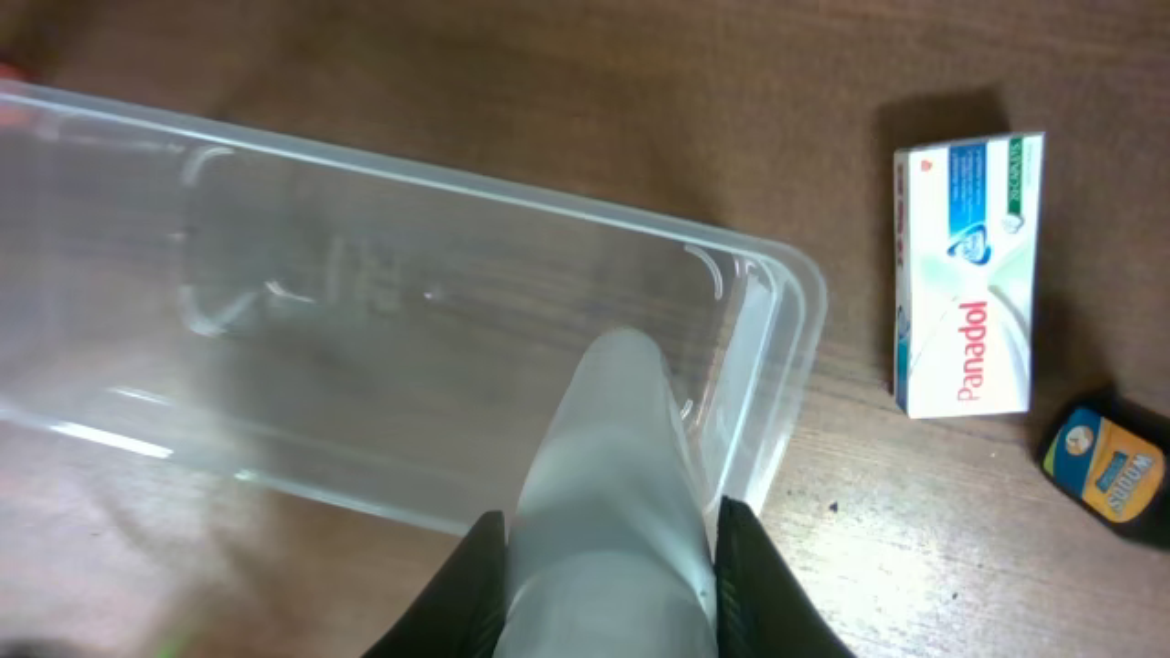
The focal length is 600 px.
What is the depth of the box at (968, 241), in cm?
26.7
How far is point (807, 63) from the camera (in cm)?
26.4
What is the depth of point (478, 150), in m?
0.29
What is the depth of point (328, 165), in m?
0.30
